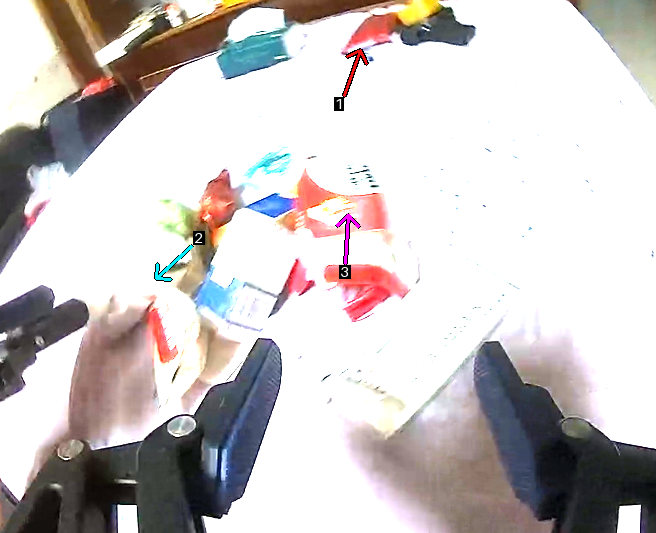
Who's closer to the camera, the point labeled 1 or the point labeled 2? point labeled 2
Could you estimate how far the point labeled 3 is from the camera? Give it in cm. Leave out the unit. 22.3
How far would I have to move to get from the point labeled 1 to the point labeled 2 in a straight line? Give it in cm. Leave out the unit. 47.8
